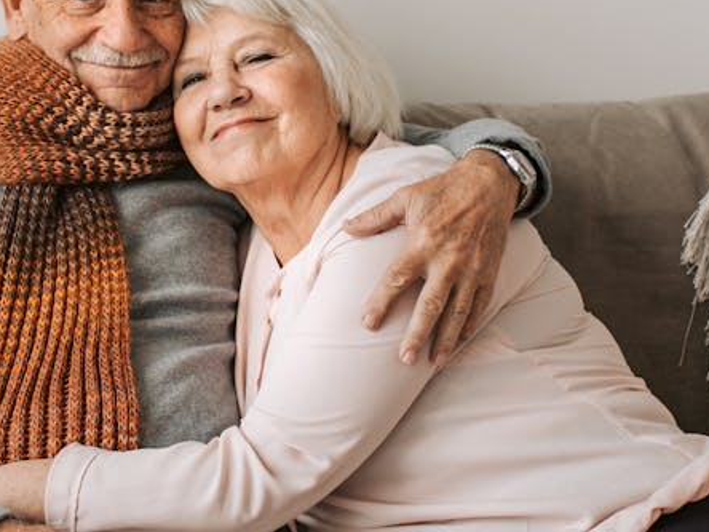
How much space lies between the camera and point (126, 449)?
1482mm

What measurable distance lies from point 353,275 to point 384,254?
0.04m

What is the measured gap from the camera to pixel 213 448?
1.41 m

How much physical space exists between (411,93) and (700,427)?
0.65 m

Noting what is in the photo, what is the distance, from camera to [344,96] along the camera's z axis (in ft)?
5.08

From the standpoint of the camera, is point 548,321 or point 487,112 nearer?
point 548,321

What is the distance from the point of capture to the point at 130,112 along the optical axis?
159 cm

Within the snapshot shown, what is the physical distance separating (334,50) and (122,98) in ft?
0.83

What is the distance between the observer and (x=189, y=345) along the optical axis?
62.7 inches

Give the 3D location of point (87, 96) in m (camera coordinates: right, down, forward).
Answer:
(-0.30, -0.19, 1.58)

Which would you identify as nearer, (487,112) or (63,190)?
(63,190)

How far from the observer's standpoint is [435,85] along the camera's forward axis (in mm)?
2173

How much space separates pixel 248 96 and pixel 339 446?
39cm

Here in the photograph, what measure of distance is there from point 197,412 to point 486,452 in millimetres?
314

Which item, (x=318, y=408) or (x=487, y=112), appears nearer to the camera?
(x=318, y=408)

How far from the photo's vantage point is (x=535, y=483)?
147 cm

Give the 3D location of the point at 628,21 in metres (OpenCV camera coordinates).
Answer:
(0.42, -0.38, 2.21)

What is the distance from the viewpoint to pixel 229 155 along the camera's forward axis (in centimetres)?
152

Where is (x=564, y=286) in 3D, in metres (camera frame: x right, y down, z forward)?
(0.23, 0.02, 1.62)

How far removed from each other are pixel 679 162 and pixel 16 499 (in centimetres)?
95

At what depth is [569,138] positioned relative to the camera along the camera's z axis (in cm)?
186
